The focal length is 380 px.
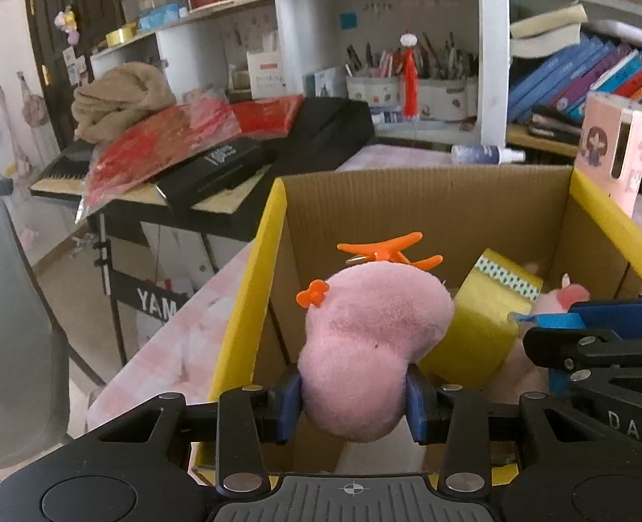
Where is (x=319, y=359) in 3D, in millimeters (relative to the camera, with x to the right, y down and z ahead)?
(-1, 34, 128)

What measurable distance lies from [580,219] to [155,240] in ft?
4.378

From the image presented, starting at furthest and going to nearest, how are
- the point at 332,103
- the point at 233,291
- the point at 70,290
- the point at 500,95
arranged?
the point at 70,290 → the point at 332,103 → the point at 500,95 → the point at 233,291

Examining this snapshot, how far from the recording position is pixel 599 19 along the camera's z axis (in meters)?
0.422

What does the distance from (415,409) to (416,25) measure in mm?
880

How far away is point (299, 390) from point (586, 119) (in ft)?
1.311

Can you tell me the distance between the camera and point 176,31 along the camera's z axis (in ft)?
2.757

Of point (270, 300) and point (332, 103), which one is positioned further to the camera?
point (332, 103)

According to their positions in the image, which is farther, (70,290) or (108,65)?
(70,290)

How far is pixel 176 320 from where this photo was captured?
342mm

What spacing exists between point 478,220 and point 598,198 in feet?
0.325

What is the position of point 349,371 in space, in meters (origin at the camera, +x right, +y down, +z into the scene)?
(0.009, 0.037, 0.122)

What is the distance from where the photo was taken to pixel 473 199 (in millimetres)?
270

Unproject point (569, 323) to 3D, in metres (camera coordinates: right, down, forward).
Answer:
(0.114, 0.028, 0.145)

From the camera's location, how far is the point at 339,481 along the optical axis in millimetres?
59

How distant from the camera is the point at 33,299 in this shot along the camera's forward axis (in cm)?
74.5

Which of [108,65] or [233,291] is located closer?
[233,291]

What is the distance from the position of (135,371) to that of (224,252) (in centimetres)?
89.9

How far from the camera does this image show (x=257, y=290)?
0.621 ft

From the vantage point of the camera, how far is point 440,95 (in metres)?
0.684

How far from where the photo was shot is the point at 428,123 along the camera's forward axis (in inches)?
26.97

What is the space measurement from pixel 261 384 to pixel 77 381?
1196mm

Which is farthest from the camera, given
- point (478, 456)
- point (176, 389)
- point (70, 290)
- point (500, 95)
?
point (70, 290)
